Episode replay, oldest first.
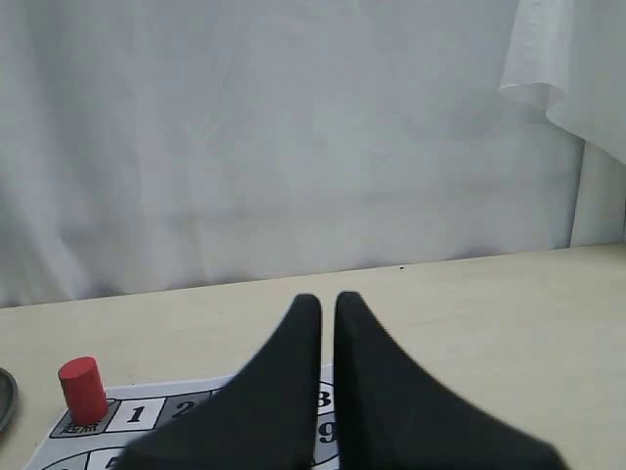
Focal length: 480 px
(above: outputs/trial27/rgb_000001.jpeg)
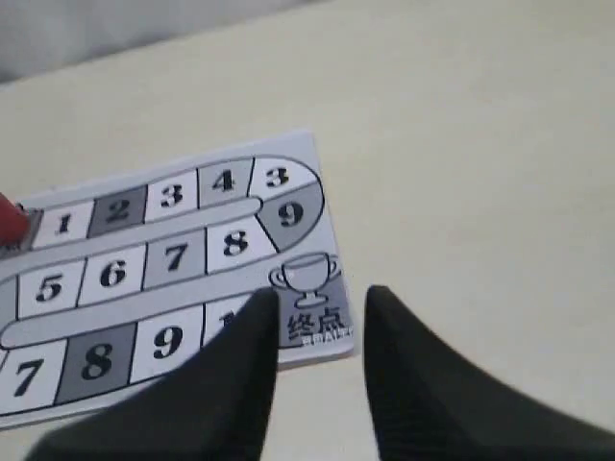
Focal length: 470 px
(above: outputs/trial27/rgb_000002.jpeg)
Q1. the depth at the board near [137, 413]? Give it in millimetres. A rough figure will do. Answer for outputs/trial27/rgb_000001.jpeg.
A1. approx. 480 millimeters

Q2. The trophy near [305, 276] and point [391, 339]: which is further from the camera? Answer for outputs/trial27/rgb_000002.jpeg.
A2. the trophy near [305, 276]

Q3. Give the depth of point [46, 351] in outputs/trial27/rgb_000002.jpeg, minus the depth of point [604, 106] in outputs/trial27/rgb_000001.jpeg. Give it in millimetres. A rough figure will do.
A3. -337 millimeters

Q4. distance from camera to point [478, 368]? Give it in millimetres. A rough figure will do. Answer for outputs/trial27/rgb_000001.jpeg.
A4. approx. 495 millimeters

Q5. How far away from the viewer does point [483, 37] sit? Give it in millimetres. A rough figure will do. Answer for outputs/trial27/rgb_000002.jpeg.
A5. approx. 467 millimeters

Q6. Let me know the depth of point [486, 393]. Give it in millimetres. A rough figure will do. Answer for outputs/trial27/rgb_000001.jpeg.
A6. approx. 459 millimeters

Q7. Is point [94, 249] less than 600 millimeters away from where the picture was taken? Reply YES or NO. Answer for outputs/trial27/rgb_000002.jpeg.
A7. YES

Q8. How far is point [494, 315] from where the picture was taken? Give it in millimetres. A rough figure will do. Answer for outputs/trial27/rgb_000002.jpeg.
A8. approx. 277 millimeters

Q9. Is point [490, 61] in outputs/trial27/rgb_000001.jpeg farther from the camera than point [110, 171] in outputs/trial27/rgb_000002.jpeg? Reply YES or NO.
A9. YES

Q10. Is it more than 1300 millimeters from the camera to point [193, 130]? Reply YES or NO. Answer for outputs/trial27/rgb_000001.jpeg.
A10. NO

